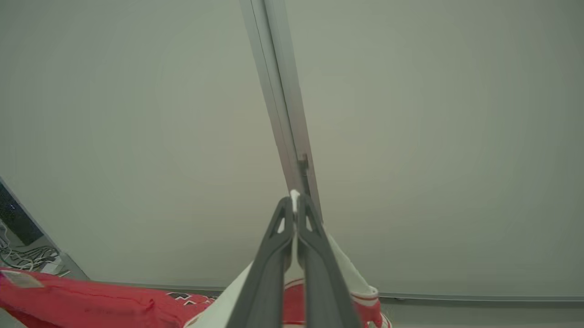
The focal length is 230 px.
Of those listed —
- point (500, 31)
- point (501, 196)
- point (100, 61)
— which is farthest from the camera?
point (100, 61)

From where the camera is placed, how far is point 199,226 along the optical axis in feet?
2.187

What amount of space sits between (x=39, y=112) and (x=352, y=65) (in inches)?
31.42

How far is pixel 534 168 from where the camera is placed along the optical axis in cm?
37.5

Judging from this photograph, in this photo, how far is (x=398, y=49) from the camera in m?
0.344

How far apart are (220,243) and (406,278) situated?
529 mm

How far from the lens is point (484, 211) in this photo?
0.437 meters

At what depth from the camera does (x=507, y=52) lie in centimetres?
30.9

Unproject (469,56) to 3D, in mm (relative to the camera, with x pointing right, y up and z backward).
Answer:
(266, 189, -324)

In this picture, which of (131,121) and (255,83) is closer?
(255,83)

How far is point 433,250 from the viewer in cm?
51.5

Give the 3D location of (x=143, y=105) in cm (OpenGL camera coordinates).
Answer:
(-33.8, 17.6, -51.0)

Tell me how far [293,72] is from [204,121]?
0.223 metres

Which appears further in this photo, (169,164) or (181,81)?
(169,164)

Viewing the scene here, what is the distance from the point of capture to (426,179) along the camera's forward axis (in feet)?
1.426

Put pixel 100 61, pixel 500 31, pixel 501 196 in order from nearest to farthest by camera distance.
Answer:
pixel 500 31, pixel 501 196, pixel 100 61

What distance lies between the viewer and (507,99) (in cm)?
33.8

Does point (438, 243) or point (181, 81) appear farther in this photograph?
point (438, 243)

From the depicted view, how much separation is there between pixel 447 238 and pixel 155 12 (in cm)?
74.3

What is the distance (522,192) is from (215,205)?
0.671 m

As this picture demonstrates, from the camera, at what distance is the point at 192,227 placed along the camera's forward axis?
26.51 inches

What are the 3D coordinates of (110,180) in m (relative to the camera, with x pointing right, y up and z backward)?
(-0.504, 0.005, -0.620)

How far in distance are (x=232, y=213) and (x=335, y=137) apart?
346 mm
